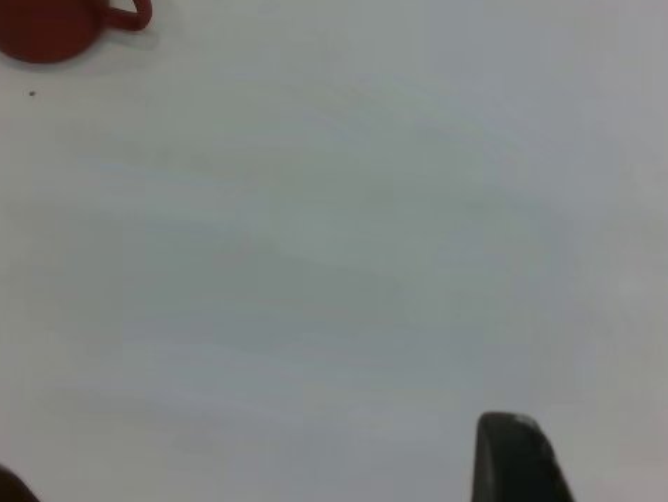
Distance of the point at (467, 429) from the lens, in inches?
The depth is 18.5 in.

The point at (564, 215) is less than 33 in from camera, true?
Yes.

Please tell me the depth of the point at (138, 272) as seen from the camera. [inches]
It's roughly 20.2 in from the lens.

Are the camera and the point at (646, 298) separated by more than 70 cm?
No.

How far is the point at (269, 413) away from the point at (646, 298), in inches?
Around 8.9 in, point to point.

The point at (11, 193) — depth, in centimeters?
The point at (11, 193) sits about 53.8 cm away.

